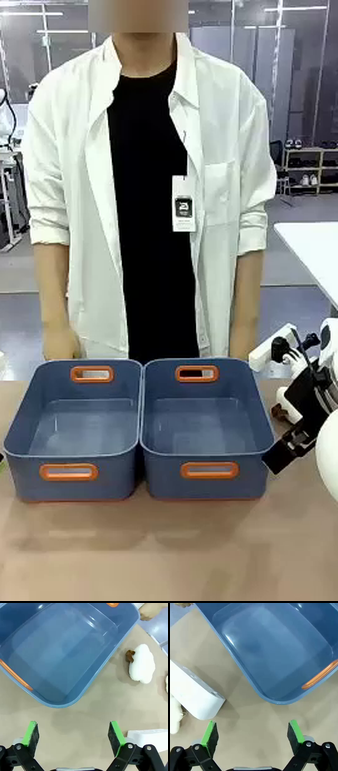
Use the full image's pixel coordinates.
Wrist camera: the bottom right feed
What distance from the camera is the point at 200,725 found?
24.9cm

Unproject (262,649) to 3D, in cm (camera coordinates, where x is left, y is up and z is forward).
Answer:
(-1.9, 7.7, 25.5)

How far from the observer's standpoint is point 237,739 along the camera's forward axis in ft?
0.78

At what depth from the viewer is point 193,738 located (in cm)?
24.6

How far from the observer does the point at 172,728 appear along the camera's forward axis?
0.22 meters

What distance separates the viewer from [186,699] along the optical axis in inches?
7.32

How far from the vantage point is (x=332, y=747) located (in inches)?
3.24

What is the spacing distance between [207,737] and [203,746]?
0.01 meters

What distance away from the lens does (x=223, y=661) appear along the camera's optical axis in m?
0.26

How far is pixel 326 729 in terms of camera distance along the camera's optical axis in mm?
223

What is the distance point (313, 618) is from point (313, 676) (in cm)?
13.0

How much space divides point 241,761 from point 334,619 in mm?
332

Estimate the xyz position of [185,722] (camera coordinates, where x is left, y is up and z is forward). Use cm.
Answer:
(15.7, -8.2, 25.3)

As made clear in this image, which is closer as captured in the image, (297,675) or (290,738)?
(290,738)

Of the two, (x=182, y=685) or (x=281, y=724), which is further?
(x=281, y=724)

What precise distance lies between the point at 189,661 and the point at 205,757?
25.7cm
